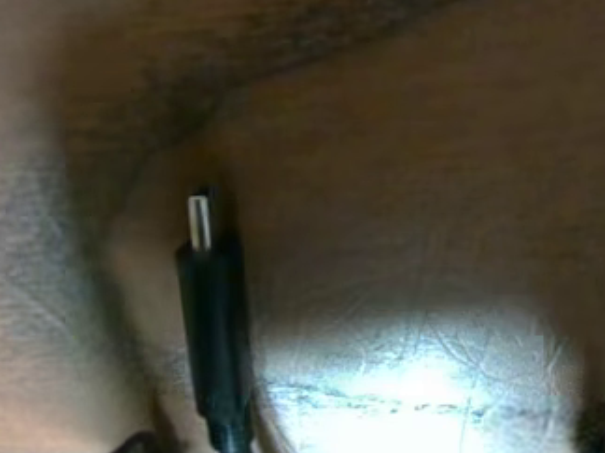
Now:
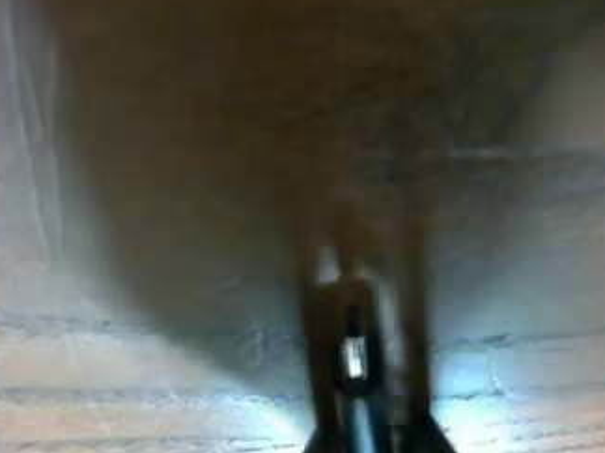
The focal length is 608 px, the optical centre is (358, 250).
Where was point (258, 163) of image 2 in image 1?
[589, 270]
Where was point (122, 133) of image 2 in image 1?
[495, 248]
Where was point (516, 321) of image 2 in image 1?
out of view
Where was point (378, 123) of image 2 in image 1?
out of view
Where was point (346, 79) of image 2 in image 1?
out of view
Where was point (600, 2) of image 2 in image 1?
out of view
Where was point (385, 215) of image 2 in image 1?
out of view
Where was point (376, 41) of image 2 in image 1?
out of view
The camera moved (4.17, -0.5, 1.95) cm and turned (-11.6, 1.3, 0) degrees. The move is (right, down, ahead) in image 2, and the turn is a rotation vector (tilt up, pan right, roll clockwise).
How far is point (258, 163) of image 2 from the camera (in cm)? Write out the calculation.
Same point in image 1: (589, 270)
Lens distortion: small
With the camera's turn undone = (589, 270) rotated by (11.6, -1.3, 0) degrees = (576, 146)
Parallax in x = 576 - 258 = 318 px
Pixels from centre = 576 - 358 = 218 px
Depth = (focal length * move right - pixels from centre * move ahead) / parallax = (608 * 4.17 - 218 * 1.95) / 318 = (2535.36 - 425.1) / 318 = 2110.26 / 318 = 6.6 cm
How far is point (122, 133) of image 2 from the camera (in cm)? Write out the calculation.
Same point in image 1: (495, 248)
Lens distortion: small
With the camera's turn undone = (495, 248) rotated by (11.6, -1.3, 0) degrees = (483, 123)
Parallax in x = 483 - 122 = 361 px
Pixels from centre = 483 - 358 = 125 px
Depth = (focal length * move right - pixels from centre * move ahead) / parallax = (608 * 4.17 - 125 * 1.95) / 361 = (2535.36 - 243.75) / 361 = 2291.61 / 361 = 6.3 cm
